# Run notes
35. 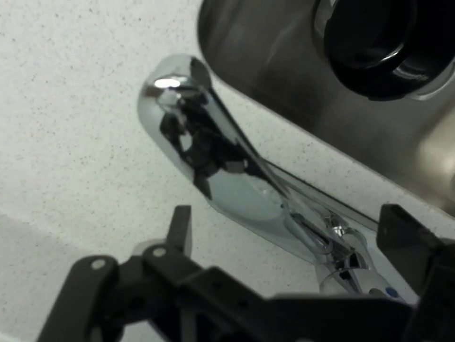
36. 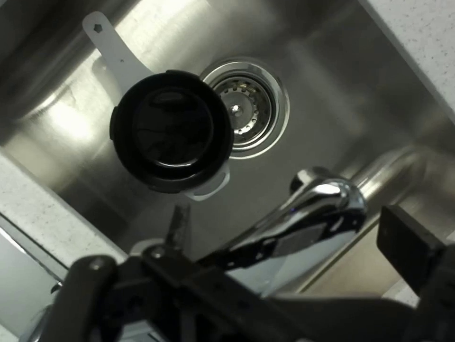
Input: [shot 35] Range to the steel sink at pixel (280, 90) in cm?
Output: About 39.4 cm
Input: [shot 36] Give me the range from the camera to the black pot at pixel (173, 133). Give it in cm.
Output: About 33.8 cm
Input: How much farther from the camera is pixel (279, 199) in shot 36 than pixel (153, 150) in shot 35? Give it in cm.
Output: 16.0 cm
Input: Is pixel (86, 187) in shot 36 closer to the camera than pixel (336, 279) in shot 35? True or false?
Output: False
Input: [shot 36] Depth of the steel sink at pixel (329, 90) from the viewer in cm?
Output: About 41.3 cm
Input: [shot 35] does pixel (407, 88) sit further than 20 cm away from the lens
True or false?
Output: True
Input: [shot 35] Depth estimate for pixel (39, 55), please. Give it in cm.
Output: About 24.4 cm
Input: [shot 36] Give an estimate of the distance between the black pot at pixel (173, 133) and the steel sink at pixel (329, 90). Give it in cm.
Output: About 19.6 cm
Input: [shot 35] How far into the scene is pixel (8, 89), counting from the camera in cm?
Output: About 25.8 cm
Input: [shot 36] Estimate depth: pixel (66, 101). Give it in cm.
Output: About 37.2 cm
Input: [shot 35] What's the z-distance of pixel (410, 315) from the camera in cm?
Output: About 8.0 cm
